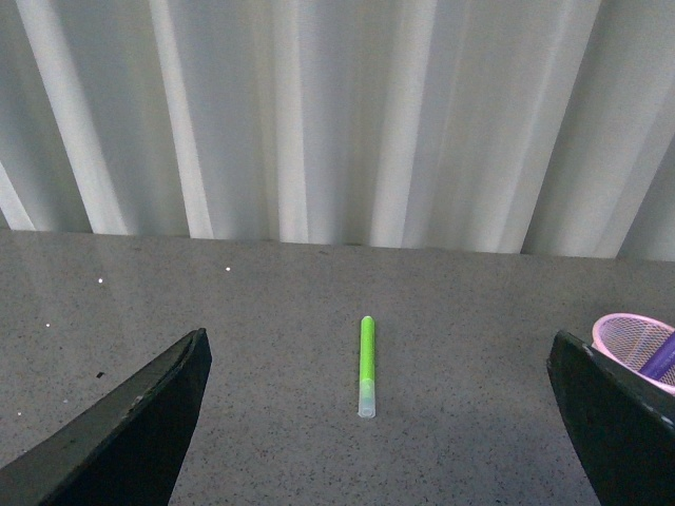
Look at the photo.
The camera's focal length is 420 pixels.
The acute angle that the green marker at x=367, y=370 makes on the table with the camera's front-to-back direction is 3 degrees.
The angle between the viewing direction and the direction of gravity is 59 degrees.
